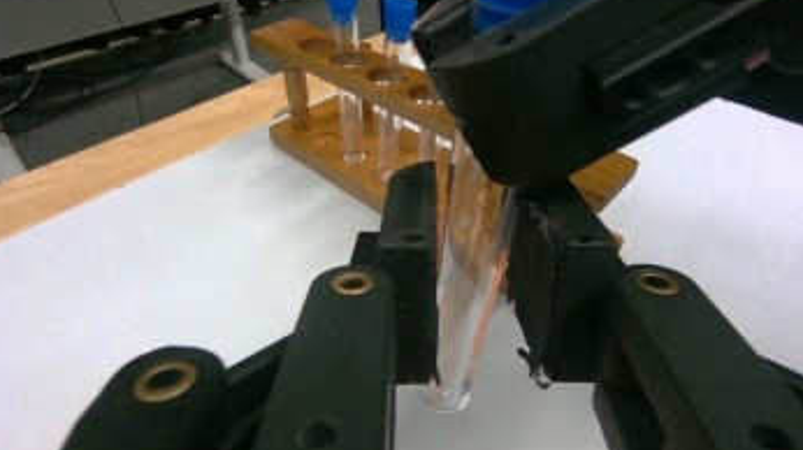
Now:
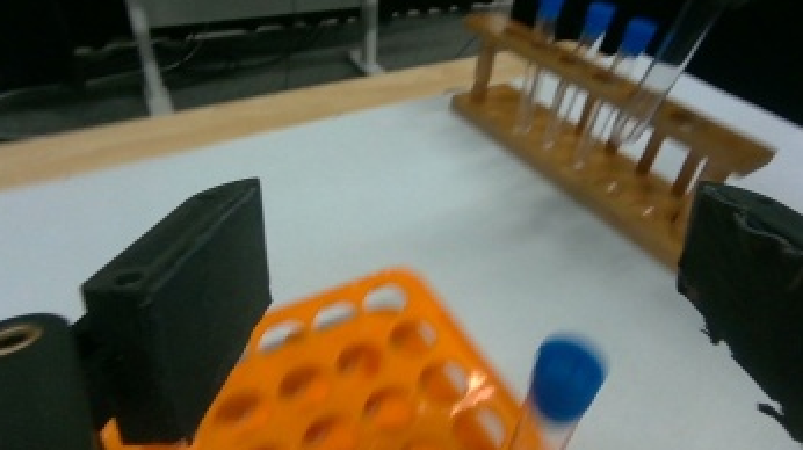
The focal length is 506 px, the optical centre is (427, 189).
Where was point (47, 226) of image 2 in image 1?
out of view
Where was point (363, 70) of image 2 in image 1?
[239, 72]
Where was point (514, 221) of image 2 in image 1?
hidden
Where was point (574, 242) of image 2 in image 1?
hidden
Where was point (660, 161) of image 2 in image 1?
hidden
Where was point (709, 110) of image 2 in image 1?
hidden
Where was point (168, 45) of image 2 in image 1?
[1, 81]
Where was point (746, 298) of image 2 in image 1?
on the gripper
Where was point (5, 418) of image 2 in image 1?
on the gripper
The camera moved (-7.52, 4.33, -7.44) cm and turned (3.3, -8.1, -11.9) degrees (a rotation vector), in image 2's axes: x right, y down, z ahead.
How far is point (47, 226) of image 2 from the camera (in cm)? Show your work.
In image 1: out of view, so can't triangulate
Estimated depth: about 30.0 cm
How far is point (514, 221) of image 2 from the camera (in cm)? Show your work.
In image 1: hidden, so can't triangulate
Estimated depth: about 34.3 cm
